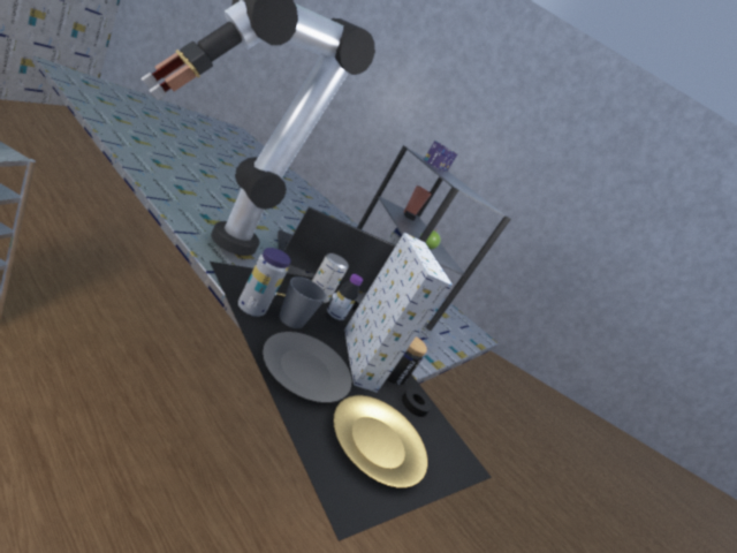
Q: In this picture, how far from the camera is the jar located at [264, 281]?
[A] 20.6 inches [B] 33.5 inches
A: [B]
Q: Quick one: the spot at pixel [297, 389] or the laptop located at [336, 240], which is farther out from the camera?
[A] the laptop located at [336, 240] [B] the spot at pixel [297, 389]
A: [A]
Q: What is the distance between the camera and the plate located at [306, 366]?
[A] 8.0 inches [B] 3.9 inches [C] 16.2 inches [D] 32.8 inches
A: [D]
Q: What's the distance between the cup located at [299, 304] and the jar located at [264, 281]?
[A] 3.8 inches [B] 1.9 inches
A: [A]
